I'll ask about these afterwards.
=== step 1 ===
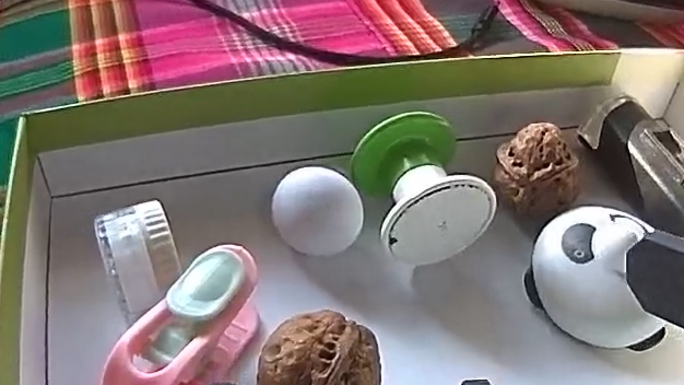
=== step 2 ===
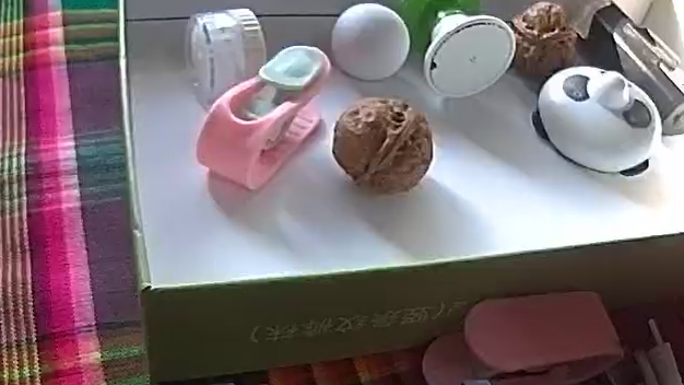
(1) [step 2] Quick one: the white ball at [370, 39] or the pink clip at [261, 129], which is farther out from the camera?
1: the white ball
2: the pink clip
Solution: 1
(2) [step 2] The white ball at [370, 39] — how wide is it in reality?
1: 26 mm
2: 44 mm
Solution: 1
